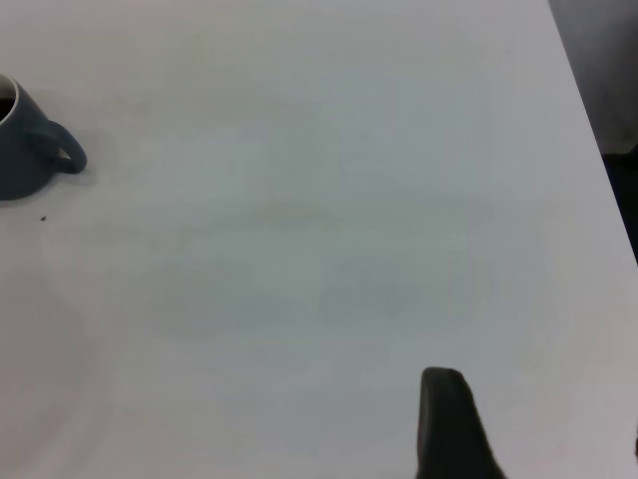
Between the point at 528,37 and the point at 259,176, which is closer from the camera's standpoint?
the point at 259,176

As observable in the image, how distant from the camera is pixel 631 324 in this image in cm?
52.1

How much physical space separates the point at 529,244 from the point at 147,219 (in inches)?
13.86

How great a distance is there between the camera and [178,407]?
0.476 meters

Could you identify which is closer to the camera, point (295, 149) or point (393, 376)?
point (393, 376)

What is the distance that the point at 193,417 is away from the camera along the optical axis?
1.550 feet

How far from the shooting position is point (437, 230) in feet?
1.847

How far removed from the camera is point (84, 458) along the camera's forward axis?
0.455m

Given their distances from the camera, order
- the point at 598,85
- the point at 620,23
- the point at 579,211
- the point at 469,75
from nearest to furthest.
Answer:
the point at 579,211, the point at 469,75, the point at 620,23, the point at 598,85

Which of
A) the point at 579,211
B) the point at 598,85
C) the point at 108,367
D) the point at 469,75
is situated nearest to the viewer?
the point at 108,367

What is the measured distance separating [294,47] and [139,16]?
182mm

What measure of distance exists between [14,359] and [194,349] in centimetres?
14.3

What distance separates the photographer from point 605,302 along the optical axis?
20.88 inches

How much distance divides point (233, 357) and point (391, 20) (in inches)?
17.14

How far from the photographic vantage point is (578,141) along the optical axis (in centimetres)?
62.0

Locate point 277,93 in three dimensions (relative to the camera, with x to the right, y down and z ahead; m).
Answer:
(-0.038, -0.160, 0.643)

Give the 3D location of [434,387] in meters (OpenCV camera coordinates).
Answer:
(0.023, 0.028, 0.117)

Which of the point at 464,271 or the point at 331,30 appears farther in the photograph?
the point at 331,30

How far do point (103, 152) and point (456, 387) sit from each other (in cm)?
54.9

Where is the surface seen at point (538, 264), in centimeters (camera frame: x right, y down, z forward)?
(20.2, 1.8, 54.7)

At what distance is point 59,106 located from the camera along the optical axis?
626 mm

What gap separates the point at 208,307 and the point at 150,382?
0.077m

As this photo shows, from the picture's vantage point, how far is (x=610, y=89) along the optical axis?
145.1 centimetres
